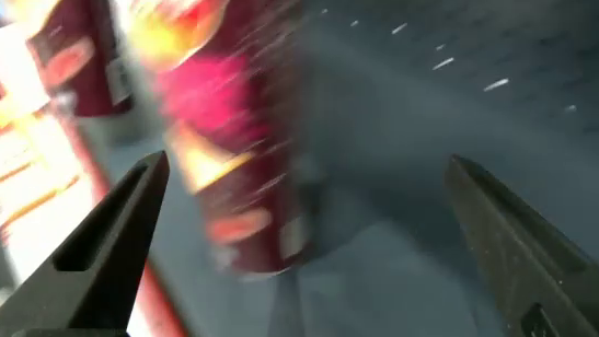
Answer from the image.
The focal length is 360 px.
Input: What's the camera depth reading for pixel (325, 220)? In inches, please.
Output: About 10.0 inches
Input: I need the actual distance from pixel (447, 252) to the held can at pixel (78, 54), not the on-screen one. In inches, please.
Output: About 11.7 inches
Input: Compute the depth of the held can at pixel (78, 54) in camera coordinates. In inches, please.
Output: About 10.3 inches
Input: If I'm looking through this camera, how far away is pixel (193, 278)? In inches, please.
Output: About 9.1 inches
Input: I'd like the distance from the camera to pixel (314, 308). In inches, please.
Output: About 8.3 inches
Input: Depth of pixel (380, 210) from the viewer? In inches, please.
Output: About 10.0 inches
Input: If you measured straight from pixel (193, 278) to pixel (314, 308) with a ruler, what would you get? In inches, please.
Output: About 3.2 inches
